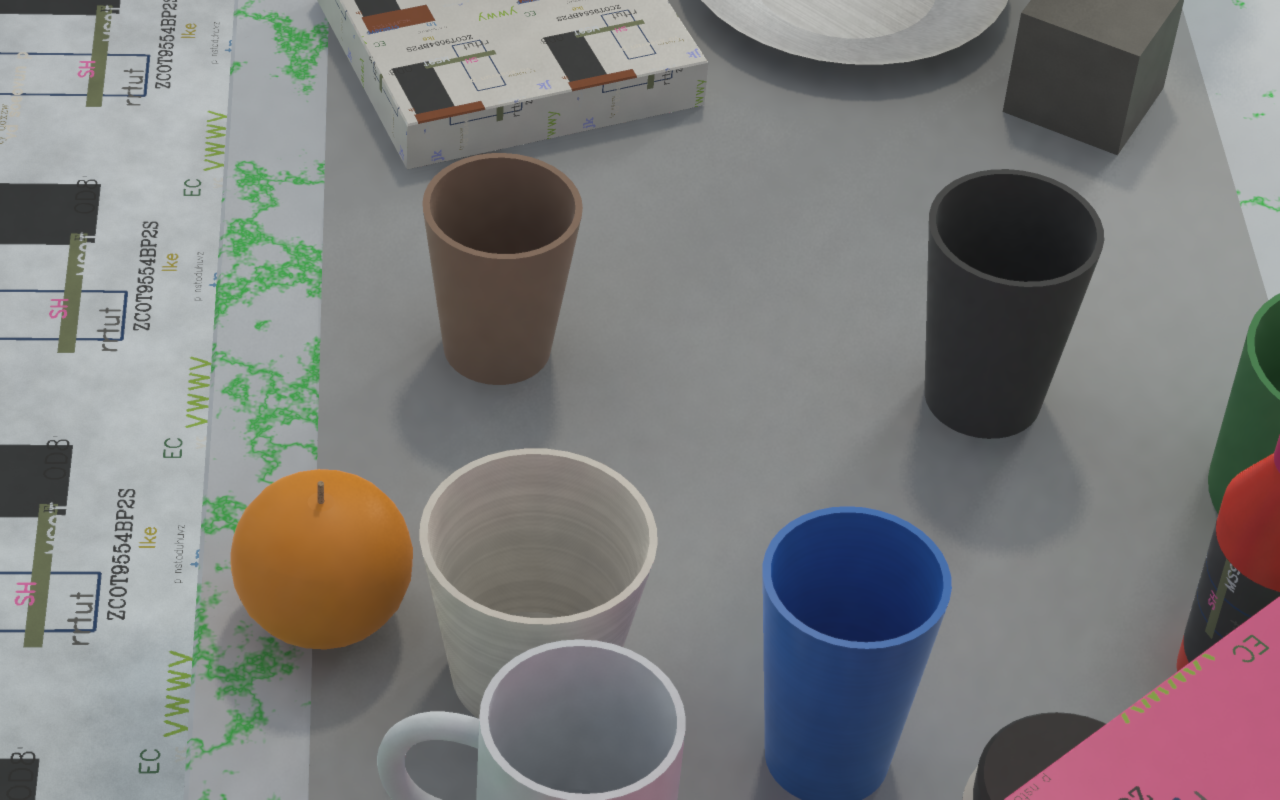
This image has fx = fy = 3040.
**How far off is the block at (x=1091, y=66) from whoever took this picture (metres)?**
Roughly 1.40 m

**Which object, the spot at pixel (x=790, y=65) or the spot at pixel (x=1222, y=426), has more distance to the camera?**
The spot at pixel (x=790, y=65)

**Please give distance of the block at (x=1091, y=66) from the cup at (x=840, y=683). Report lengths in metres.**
Roughly 0.43 m

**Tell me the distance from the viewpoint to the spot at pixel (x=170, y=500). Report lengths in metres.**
Roughly 2.12 m

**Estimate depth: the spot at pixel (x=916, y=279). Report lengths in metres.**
Roughly 1.36 m

